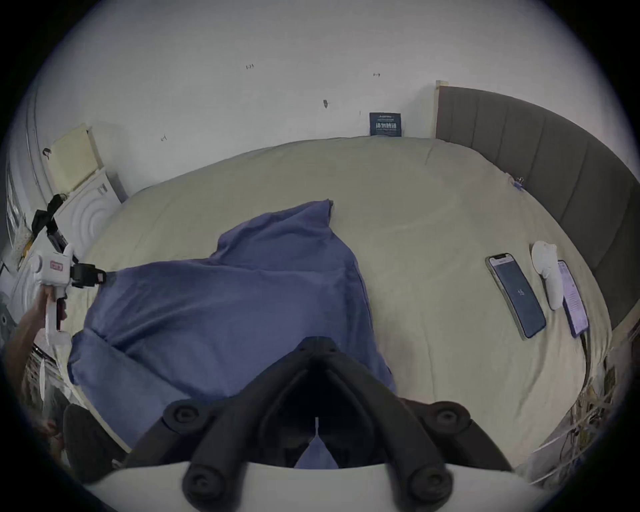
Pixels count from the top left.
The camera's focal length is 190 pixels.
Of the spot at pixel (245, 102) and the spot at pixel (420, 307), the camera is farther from the spot at pixel (245, 102).
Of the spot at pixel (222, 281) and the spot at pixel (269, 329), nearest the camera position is the spot at pixel (269, 329).
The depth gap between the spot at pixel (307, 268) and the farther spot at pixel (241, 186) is 0.246 m.
